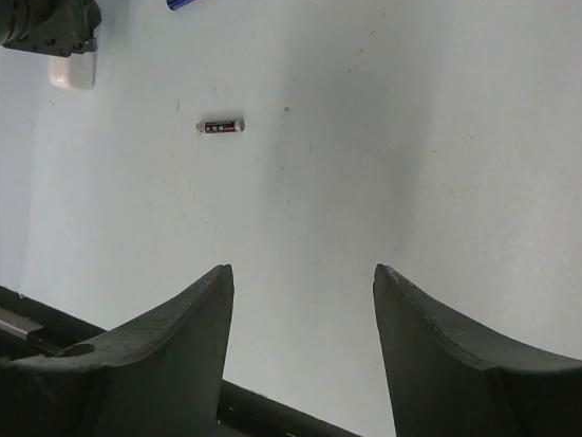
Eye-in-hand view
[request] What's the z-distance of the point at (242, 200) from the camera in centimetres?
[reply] 35.6
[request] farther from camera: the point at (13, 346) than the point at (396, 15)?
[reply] yes
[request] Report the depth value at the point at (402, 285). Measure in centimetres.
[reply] 11.9
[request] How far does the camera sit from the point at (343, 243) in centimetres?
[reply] 32.6
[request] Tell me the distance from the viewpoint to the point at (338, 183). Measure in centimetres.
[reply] 32.3
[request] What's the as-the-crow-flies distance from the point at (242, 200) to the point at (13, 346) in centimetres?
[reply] 34.3
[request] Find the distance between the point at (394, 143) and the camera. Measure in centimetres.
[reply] 30.4
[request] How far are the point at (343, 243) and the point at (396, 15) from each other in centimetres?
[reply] 17.2
